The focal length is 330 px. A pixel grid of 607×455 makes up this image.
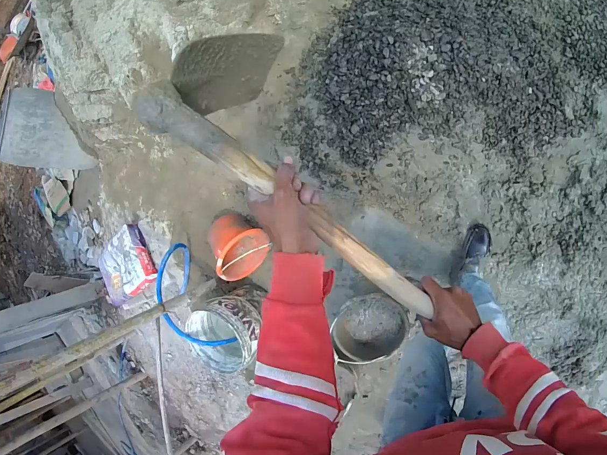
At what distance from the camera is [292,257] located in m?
0.38

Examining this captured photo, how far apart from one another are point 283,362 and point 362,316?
100.0 centimetres

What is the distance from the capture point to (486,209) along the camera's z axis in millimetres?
1181

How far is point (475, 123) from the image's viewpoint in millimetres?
1054

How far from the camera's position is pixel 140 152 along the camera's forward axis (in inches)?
76.65

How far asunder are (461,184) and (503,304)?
0.54m

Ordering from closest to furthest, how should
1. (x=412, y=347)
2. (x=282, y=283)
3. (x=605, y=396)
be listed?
1. (x=282, y=283)
2. (x=412, y=347)
3. (x=605, y=396)

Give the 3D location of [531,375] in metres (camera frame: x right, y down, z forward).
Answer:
(0.319, 0.223, 0.357)

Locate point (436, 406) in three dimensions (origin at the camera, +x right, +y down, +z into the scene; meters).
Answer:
(0.259, 0.374, 0.566)

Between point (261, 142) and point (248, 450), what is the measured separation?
52.66 inches

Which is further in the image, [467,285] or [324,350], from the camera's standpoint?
[467,285]

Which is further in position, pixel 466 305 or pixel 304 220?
pixel 466 305

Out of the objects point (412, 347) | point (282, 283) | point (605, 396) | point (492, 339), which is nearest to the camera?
point (282, 283)

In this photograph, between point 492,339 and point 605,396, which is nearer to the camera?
point 492,339

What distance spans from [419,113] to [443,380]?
0.86 meters

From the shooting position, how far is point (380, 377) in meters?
1.44

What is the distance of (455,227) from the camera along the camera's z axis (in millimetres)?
1201

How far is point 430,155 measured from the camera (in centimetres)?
117.2

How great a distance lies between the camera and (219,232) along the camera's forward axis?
1414 mm

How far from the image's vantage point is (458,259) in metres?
1.20

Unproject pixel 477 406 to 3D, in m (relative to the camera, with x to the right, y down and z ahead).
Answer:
(0.320, 0.354, 0.501)

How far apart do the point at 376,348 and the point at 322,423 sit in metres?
0.98

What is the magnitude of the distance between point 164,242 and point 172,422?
224.0 cm
